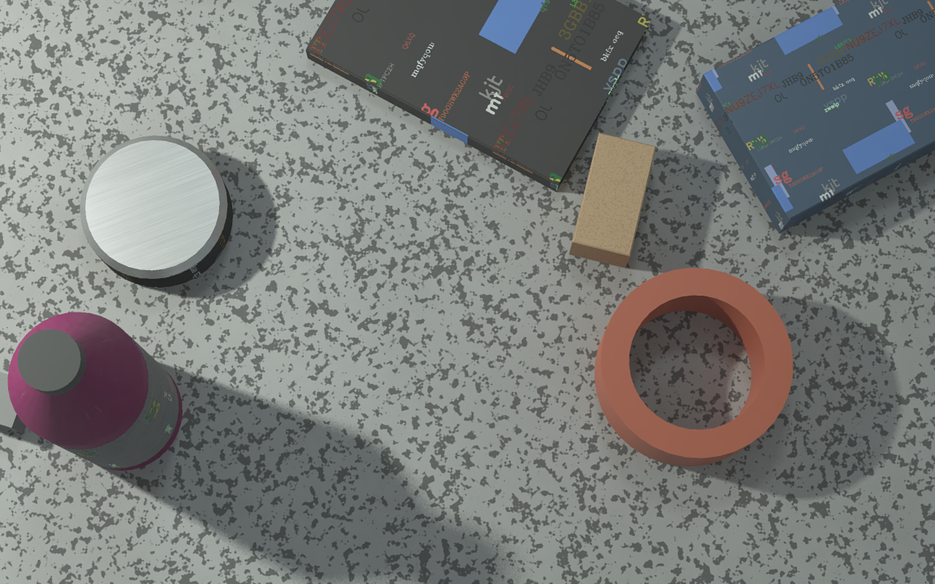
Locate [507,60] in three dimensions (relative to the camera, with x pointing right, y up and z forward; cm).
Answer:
(2.4, 13.8, 107.3)

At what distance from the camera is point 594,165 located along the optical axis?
1.043 m

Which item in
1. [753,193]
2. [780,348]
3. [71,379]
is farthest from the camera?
[753,193]

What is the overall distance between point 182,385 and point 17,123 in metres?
0.189

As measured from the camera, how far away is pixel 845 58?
1053 mm

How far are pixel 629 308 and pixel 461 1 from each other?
0.711 ft

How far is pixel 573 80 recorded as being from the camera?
42.17 inches

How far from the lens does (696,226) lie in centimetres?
107.2

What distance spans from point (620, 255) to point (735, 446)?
129mm

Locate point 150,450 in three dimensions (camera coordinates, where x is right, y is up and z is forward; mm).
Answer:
(-178, -89, 1009)

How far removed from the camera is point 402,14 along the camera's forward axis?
1078 millimetres

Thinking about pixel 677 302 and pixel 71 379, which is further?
pixel 677 302

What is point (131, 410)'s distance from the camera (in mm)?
911

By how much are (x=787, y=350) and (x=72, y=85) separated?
0.452 meters

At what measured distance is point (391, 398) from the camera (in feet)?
3.447

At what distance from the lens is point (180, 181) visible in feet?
3.409
